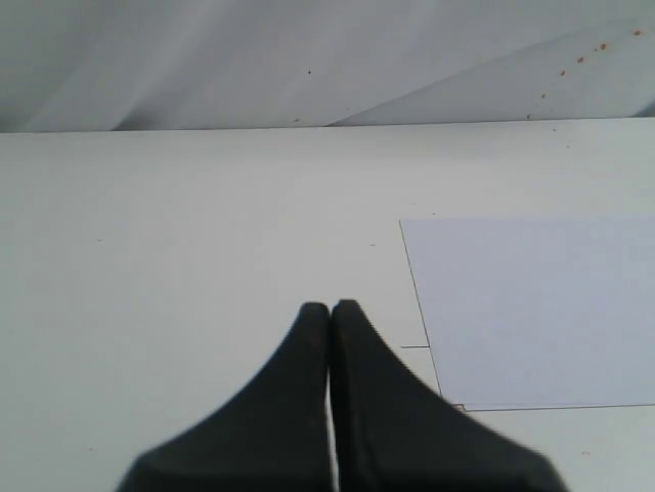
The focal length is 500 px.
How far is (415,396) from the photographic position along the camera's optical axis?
76 millimetres

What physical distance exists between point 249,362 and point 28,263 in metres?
0.24

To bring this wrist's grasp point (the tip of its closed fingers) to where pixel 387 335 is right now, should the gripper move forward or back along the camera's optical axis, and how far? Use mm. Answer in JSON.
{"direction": "forward", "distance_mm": 249}

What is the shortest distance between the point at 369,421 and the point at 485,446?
15 millimetres

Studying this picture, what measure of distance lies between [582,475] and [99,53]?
0.66m

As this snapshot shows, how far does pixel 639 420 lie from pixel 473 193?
10.80 inches

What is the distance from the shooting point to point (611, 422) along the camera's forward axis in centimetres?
30.9

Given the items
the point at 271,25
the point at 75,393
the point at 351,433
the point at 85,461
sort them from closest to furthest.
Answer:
the point at 351,433
the point at 85,461
the point at 75,393
the point at 271,25

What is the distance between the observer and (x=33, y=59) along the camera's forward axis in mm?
639

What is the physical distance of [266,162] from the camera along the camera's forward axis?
60.8 centimetres

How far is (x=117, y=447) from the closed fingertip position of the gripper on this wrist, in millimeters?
242

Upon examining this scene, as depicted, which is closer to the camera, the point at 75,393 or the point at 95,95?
the point at 75,393

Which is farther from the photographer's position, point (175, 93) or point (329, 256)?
point (175, 93)

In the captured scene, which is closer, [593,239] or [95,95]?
[593,239]

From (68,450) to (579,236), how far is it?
0.44 meters

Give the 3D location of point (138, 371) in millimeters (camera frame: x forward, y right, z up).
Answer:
(347, -128, -101)

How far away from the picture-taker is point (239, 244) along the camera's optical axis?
46.7cm

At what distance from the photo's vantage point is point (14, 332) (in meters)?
0.38

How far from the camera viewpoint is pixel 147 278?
1.412 ft

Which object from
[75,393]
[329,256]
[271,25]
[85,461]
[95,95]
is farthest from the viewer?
[95,95]

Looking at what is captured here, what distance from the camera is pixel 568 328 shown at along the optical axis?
1.222ft

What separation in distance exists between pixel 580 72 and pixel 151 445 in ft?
2.18

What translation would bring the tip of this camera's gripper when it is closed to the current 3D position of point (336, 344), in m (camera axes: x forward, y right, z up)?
(-0.023, 0.000, 0.009)

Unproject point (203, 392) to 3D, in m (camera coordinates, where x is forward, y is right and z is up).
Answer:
(0.332, -0.080, -0.110)

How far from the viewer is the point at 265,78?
2.177ft

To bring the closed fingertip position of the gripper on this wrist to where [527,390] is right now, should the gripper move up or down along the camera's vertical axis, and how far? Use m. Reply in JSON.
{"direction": "down", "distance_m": 0.076}

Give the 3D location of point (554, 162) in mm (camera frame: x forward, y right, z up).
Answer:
(592, 266, 71)
